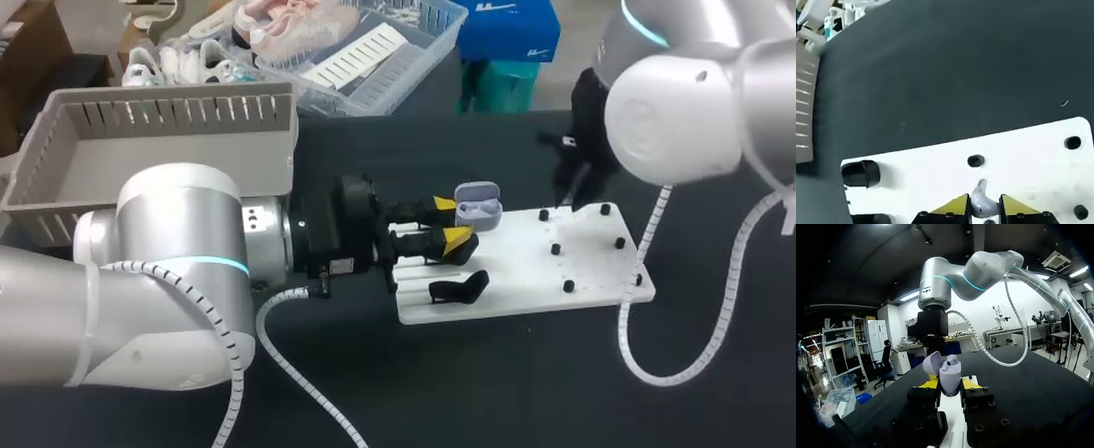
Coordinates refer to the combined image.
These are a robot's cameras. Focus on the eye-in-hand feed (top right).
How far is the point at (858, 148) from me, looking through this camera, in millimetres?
235 millimetres
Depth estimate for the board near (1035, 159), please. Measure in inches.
5.3 inches
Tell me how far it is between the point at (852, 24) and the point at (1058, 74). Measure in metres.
0.353 metres
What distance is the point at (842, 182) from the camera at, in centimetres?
24.5 centimetres
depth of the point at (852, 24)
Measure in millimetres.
306 millimetres
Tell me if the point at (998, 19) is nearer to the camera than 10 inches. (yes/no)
yes
